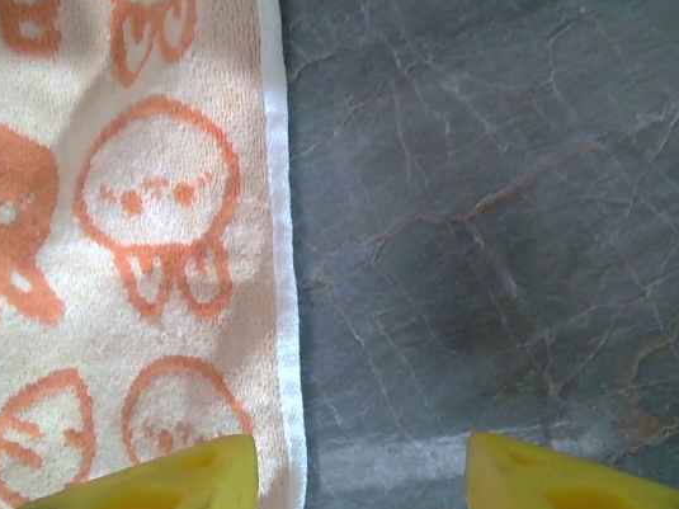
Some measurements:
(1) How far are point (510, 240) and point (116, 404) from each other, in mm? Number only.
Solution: 137
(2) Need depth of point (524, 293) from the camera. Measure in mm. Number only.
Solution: 129
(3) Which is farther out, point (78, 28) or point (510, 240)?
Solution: point (78, 28)
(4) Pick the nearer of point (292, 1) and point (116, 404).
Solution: point (292, 1)
